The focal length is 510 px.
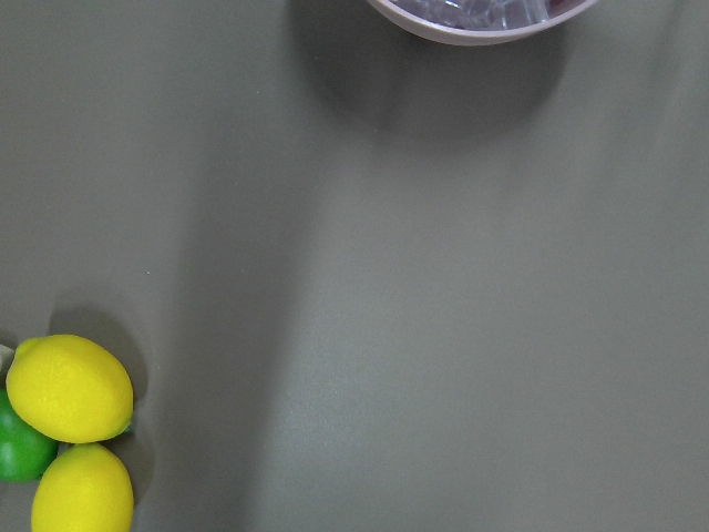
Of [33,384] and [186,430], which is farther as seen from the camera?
[186,430]

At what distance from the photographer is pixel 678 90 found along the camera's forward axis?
36.1cm

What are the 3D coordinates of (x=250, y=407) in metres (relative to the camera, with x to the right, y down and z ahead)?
(-0.081, 0.110, 0.393)

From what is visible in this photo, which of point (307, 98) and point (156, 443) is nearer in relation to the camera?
point (307, 98)

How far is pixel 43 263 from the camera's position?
0.389 meters

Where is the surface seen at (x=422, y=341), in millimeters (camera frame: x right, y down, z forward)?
(50, 58, 384)

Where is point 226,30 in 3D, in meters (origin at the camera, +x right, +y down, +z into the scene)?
(-0.093, -0.168, 0.368)

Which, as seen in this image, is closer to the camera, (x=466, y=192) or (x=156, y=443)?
(x=466, y=192)

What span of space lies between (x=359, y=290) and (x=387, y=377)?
0.069 m

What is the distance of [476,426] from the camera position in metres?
0.389

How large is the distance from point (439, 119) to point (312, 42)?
106 millimetres

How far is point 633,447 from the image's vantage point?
38.6cm

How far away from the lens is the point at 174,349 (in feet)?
1.283

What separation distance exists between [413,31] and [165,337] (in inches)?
10.94

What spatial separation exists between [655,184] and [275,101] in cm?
28.0

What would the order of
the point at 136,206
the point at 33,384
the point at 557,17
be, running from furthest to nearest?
the point at 136,206 → the point at 33,384 → the point at 557,17

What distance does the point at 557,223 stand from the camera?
1.223ft

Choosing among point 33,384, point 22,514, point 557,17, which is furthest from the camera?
point 22,514

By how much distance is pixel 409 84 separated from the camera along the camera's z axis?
0.367 m

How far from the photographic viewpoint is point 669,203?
0.369 metres

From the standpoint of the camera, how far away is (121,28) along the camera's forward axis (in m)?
0.371

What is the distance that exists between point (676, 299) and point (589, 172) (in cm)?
11.4

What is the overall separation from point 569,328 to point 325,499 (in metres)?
0.228
